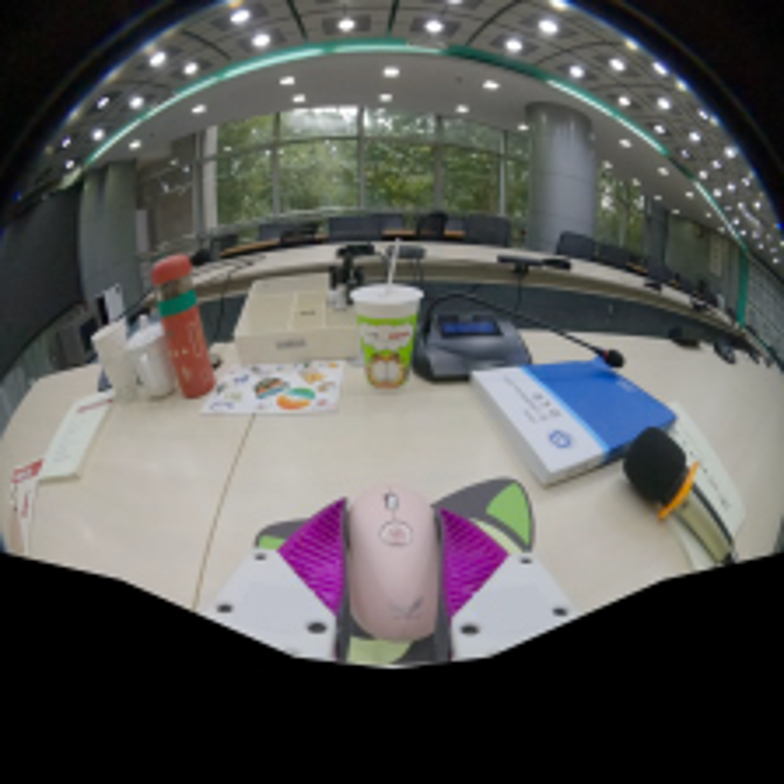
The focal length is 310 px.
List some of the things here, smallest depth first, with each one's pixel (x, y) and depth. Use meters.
gray and green mouse pad: [498, 509]; 0.260 m
red bottle: [173, 278]; 0.321 m
blue and white book: [568, 418]; 0.332 m
white mug: [148, 351]; 0.354 m
green and white cup: [386, 313]; 0.357 m
black microphone: [614, 358]; 0.413 m
beige storage box: [285, 320]; 0.505 m

